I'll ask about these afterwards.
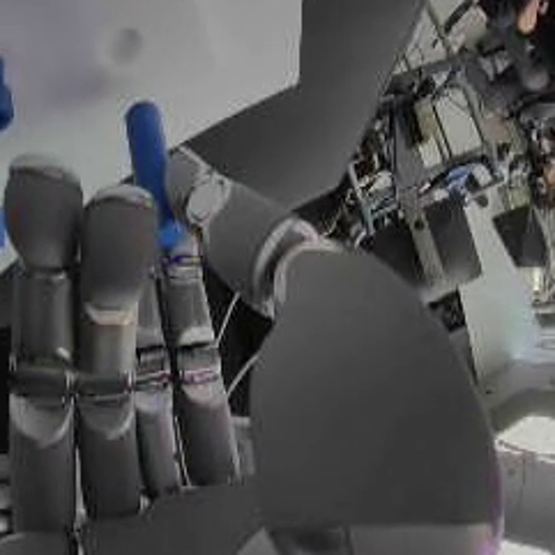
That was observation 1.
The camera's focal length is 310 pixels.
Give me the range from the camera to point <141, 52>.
It's 11.1 cm away.
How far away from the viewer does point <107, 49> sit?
10.0 cm, roughly.
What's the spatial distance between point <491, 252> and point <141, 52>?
Straight line: 391.7 cm.
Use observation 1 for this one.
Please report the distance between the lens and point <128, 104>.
Its depth is about 13.6 cm.
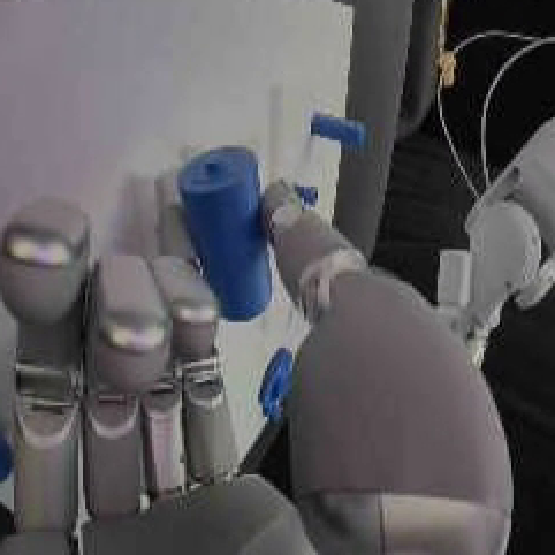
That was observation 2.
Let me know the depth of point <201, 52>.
Around 13.1 cm.
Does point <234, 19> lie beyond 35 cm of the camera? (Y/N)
N
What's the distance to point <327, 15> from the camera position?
I'd estimate 23.4 cm.
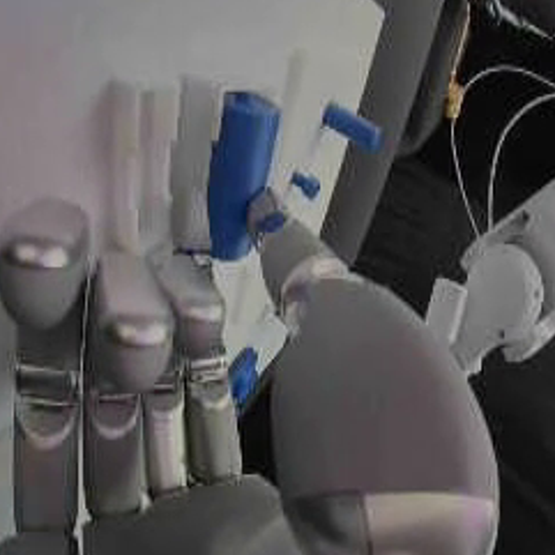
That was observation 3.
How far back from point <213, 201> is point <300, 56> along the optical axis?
Approximately 4.0 cm.
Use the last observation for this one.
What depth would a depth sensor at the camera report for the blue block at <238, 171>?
Approximately 11.9 cm.
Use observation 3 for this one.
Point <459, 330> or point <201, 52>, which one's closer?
That's point <201, 52>.
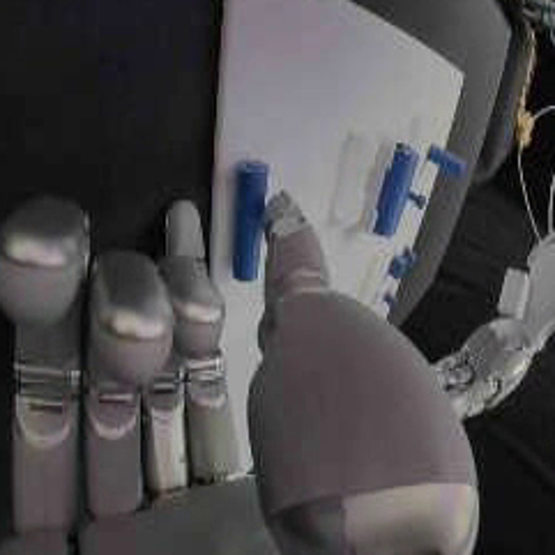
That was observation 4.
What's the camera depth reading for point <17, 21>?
Close to 5.9 cm.
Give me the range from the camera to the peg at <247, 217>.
The depth is 14.5 cm.
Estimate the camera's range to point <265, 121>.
14.3 cm.
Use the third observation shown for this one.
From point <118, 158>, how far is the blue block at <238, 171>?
My estimate is 4.5 cm.
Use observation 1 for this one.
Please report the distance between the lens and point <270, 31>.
Approximately 14.2 cm.
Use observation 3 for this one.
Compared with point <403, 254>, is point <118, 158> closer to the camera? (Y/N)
Y
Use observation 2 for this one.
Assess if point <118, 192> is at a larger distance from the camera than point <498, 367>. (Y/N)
N
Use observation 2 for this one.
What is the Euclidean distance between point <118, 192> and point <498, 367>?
Roughly 132.3 cm in a straight line.
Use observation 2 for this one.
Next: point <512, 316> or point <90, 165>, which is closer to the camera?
That's point <90, 165>.
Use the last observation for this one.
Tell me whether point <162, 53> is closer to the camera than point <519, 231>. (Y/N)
Y
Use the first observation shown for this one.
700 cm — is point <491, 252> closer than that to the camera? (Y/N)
Y
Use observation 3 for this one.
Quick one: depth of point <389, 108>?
Approximately 44.2 cm.
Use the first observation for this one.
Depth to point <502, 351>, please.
About 314.0 cm from the camera.
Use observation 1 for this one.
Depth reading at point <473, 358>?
Around 326.3 cm.
